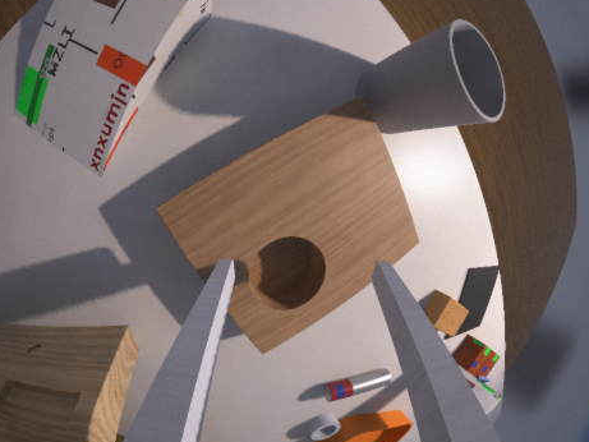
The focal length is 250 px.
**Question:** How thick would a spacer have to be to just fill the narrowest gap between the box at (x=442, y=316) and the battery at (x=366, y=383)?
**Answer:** 0.058 m

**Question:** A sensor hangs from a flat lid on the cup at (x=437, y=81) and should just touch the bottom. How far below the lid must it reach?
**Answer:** 0.082 m

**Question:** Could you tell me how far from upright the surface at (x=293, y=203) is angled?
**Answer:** 90 degrees

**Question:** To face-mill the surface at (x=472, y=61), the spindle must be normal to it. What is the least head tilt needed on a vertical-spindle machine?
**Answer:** 89 degrees

